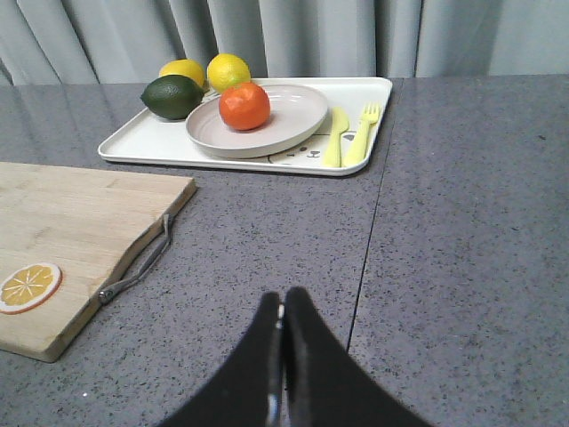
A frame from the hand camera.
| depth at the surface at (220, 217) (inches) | 18 |
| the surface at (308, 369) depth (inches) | 3 |
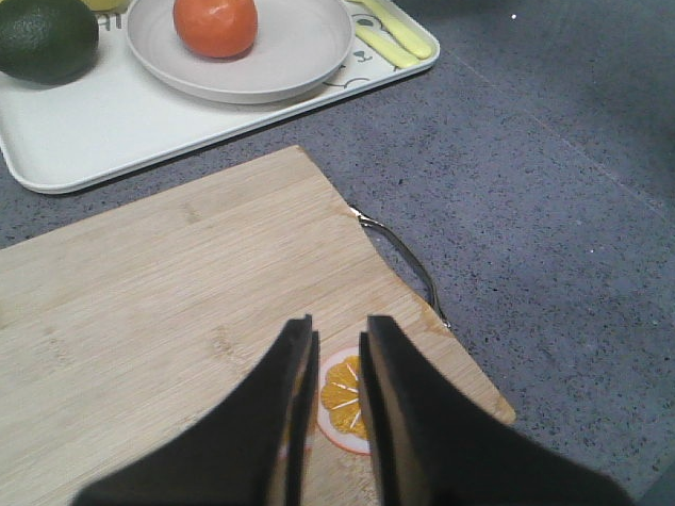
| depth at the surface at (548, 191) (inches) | 16 |
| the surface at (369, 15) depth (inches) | 21 |
